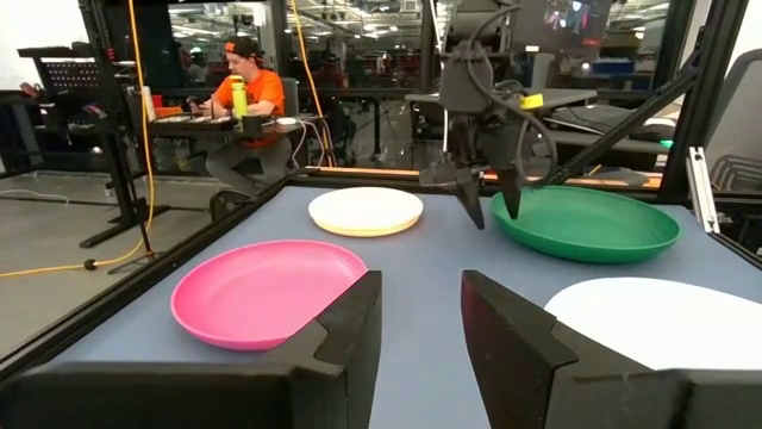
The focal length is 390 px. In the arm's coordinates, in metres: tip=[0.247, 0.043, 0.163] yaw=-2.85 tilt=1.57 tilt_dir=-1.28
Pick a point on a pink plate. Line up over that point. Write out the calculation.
Pink plate: pixel (250, 297)
Where the gripper would land: below the picture
Offset right in the picture ≈ -0.150 m
Offset up in the picture ≈ 0.261 m
Picture right, in the arm's axes = (cos(yaw), sin(yaw)) = (cos(-2.85), sin(-2.85)) = (-0.958, -0.287)
Picture up, in the arm's axes = (-sin(yaw), cos(yaw)) = (0.287, -0.958)
Move = offset right * picture right + offset up * picture up = -0.150 * (-0.958, -0.287) + 0.261 * (0.287, -0.958) = (0.219, -0.207) m
Goal = tip + move = (0.247, 0.043) + (0.219, -0.207) = (0.466, -0.164) m
Length of the move = sqrt(0.219^2 + (-0.207)^2) = 0.301 m
Lined up to begin with (within 0.02 m)? 0.301 >= 0.02, so no
